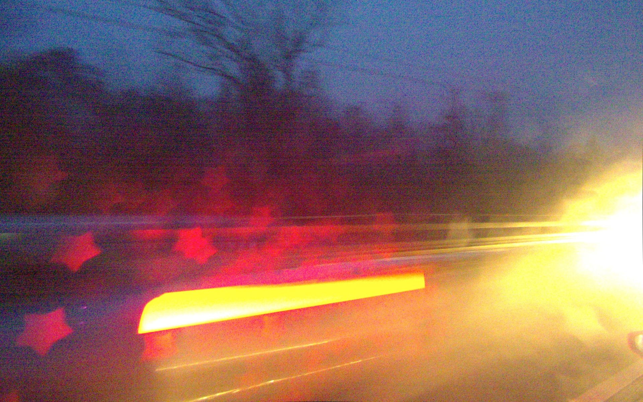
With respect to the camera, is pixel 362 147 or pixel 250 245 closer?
pixel 250 245

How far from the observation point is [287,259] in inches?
88.6

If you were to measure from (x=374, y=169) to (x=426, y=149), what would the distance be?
34304 mm

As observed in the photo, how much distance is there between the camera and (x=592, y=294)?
572cm

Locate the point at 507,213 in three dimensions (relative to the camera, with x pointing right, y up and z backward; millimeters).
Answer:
(7648, -406, -13770)

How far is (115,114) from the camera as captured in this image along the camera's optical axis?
17.0 meters

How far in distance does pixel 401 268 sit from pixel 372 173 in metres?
24.6

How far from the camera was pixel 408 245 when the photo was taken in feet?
9.16

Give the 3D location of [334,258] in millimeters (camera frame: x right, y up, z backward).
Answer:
(74, -388, -2441)

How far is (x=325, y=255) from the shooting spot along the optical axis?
2368 mm

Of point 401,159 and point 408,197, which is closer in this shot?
point 408,197

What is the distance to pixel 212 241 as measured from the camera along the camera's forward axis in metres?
1.92

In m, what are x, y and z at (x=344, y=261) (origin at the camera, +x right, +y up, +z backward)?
(0.15, -0.40, -2.40)

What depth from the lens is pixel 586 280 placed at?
6.56 metres

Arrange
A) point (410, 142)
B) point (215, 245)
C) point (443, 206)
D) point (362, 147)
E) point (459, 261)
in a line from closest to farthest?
point (215, 245) < point (459, 261) < point (362, 147) < point (443, 206) < point (410, 142)

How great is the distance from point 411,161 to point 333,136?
23.9m

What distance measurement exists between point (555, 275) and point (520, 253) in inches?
116

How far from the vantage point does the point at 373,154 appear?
24.8m

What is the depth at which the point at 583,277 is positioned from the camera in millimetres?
6765

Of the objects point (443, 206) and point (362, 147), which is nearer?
point (362, 147)

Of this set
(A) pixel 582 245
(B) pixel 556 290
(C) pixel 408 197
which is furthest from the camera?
(C) pixel 408 197

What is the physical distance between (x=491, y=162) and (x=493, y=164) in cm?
13

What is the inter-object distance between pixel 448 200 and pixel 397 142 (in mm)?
17412
